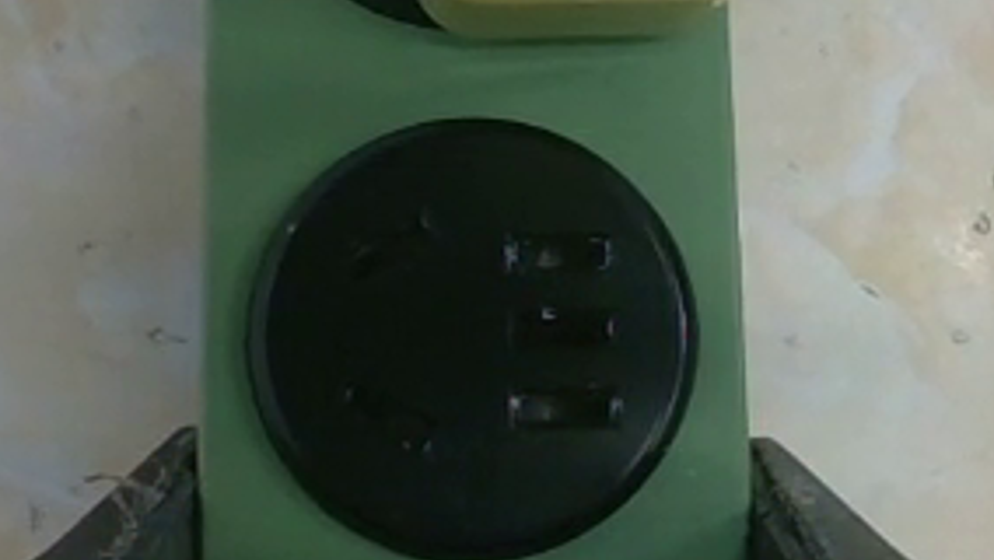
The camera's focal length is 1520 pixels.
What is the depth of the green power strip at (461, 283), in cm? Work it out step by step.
Real span ~ 4.4 cm
Edge pixels: (208, 283), (736, 283)
Span in the image = 736 - 208 = 528 px
Distance = focal length * real span / span in the image = 1520 * 4.4 / 528 = 12.7 cm
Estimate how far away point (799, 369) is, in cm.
16.0
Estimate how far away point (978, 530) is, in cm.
15.7
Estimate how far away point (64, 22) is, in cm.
16.6
